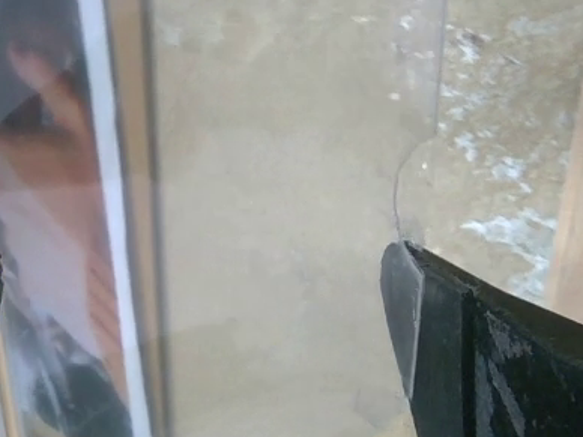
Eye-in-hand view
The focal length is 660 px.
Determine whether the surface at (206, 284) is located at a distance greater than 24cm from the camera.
yes

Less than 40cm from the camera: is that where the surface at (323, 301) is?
yes

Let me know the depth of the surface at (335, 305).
26.6cm

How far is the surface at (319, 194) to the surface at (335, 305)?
4.6cm

